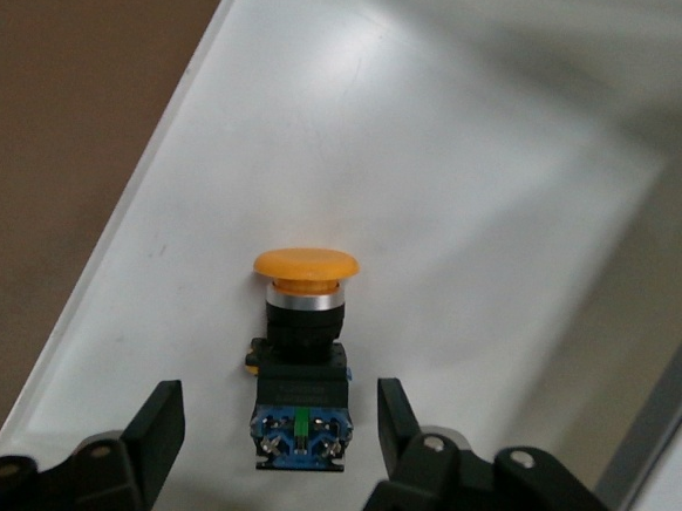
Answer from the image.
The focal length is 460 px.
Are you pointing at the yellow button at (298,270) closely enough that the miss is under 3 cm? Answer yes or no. No
